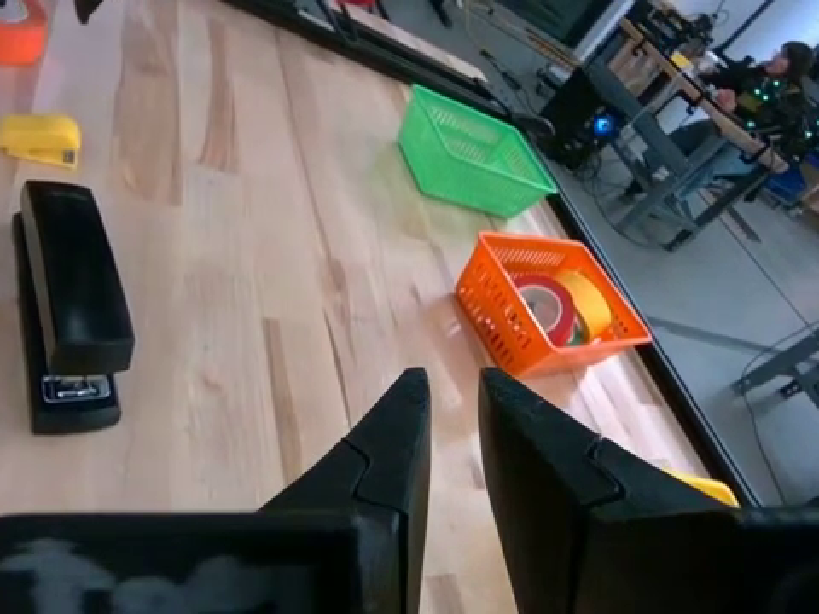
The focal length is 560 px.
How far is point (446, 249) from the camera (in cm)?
49.5
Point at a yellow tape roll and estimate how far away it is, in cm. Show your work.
Pixel: (592, 307)
Opposite edges: (573, 272), (601, 332)
Apparent span = sqrt((601 - 573)**2 + (332 - 272)**2) = 66 px
Physical span ~ 5.5 cm
Distance = focal length * physical span / apparent span = 560 * 5.5 / 66 = 46.7 cm
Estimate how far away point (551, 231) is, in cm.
65.6
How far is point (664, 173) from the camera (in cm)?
342.2
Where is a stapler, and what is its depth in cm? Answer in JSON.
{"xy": [72, 306], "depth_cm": 21.4}
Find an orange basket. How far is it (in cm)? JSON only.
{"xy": [497, 318], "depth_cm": 41.6}
